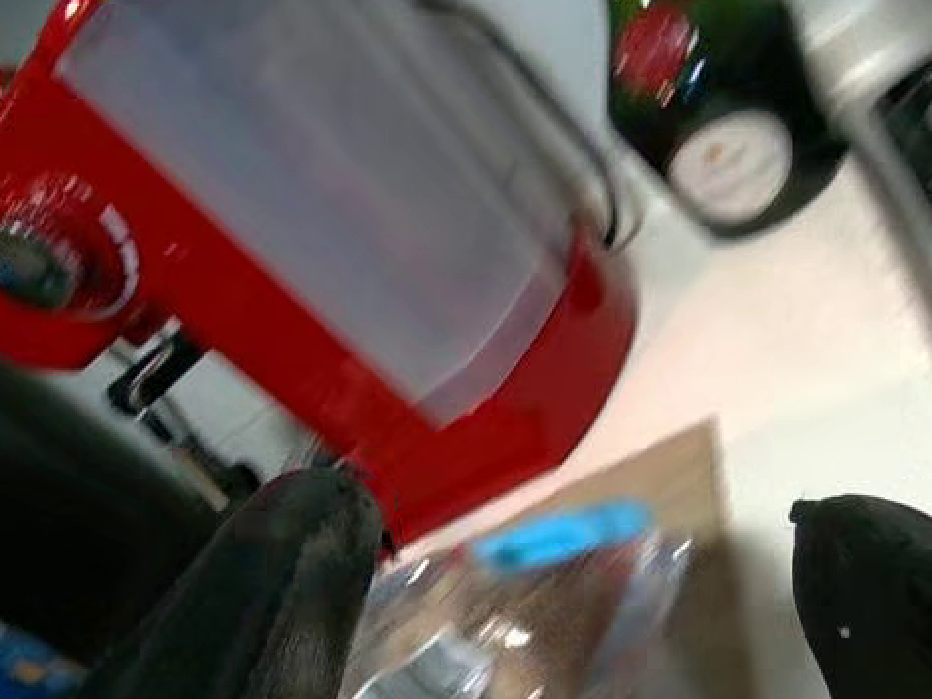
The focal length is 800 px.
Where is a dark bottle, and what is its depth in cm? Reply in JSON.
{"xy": [711, 99], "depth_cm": 36.6}
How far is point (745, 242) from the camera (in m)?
0.421
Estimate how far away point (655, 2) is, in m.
0.358
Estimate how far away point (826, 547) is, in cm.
9.5
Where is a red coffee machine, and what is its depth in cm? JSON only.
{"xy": [268, 165], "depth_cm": 32.8}
